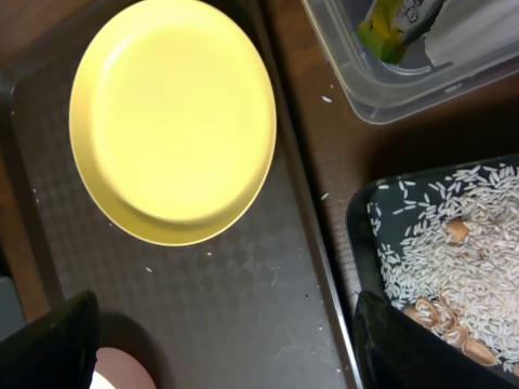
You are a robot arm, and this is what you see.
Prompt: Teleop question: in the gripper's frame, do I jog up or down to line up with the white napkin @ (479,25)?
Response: Up.

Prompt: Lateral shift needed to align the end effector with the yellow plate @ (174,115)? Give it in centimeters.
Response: 3.9 centimeters to the left.

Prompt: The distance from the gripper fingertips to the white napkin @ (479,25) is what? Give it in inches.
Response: 7.0 inches.

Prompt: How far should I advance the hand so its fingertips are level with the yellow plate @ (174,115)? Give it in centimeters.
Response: 20.7 centimeters.

